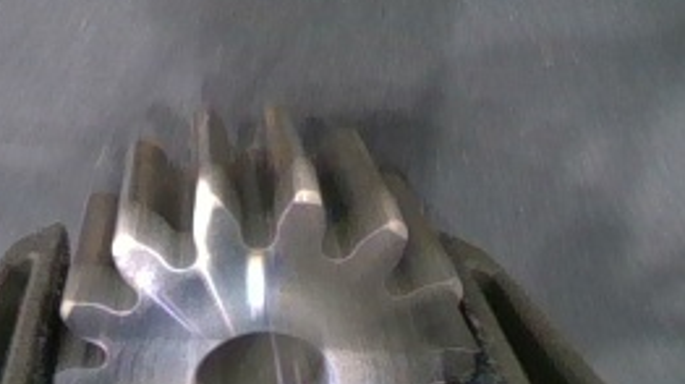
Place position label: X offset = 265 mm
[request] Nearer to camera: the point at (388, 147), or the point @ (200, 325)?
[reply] point @ (200, 325)
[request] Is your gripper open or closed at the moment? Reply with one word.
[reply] Open
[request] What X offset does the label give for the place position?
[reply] The label gives an X offset of 265 mm.
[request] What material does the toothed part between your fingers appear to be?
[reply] It looks like it's made of shiny metal.
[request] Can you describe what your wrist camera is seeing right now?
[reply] A shiny, toothed gear with a round hole in its middle fills the lower part of the view, partly cut off by the bottom edge. Dark gripper fingers sit on either side of it. Behind it is a plain, dark grey surface.
